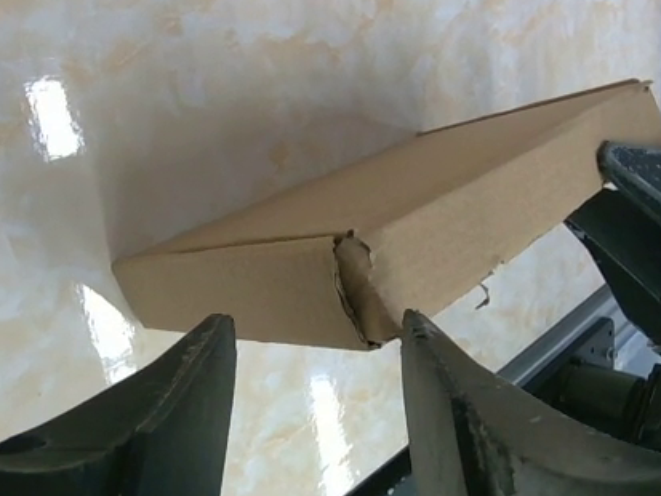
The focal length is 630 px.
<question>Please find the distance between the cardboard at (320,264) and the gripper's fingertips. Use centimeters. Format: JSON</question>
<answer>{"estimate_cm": 2.0}</answer>
